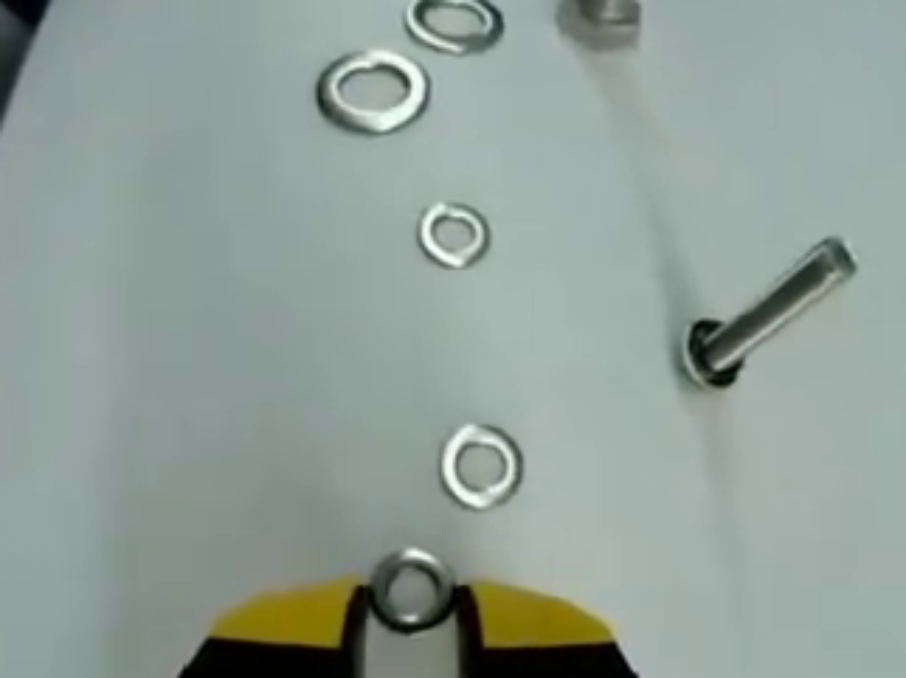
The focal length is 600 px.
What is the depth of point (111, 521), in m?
0.129
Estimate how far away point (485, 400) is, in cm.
14.1
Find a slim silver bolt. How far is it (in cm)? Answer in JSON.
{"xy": [718, 344], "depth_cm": 13.0}
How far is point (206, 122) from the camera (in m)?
0.177
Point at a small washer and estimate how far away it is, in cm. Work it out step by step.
Position in the image: (330, 91)
Endpoints: (319, 92), (429, 92)
Apparent size = 429 − 319 = 110 px
Actual size ≈ 3.5 cm
Distance = focal length × actual size ÷ apparent size = 600 × 3.5 ÷ 110 = 19.1 cm
